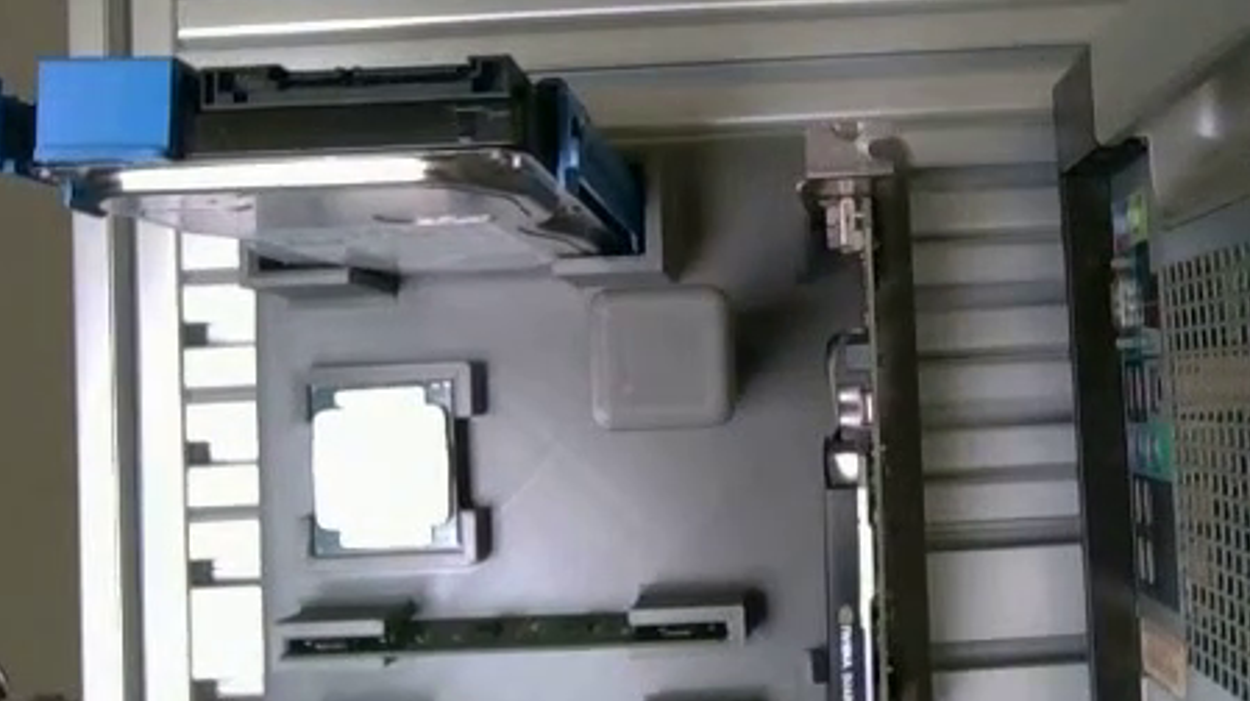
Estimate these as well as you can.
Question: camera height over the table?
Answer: It's 14.5 in up.

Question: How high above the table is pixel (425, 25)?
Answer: Its height is 0.0 in.

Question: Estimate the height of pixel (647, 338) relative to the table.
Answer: Its height is 5.8 in.

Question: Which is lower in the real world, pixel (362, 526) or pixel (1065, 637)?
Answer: Pixel (1065, 637) is lower.

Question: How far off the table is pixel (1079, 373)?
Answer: It's 0.7 in up.

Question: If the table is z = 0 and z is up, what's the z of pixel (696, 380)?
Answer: It's 5.8 in up.

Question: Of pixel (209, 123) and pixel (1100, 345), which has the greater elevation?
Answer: It's pixel (209, 123).

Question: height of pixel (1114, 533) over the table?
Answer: It's 0.7 in up.

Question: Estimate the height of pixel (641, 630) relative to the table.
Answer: It's 1.0 in up.

